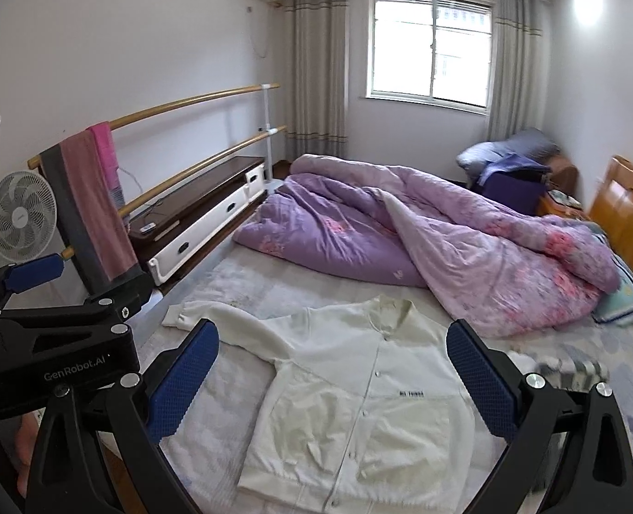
Tell me the distance from the viewpoint to point 559,351.
65.7 cm

Tell me the distance from the camera to point 232,235.
121.0 cm

How much farther than point 245,404 is point 402,355 from the camera?
11.8 cm

Compared with point 144,187, is point 123,270 farther from the camera? Answer yes or no.
No

At what distance from the camera does point 435,445 appear?
52.1 cm

In the actual world, point 232,235 is how far from point 559,351?
139.1 cm

what is distance between point 144,187 and point 245,404
171.1 cm

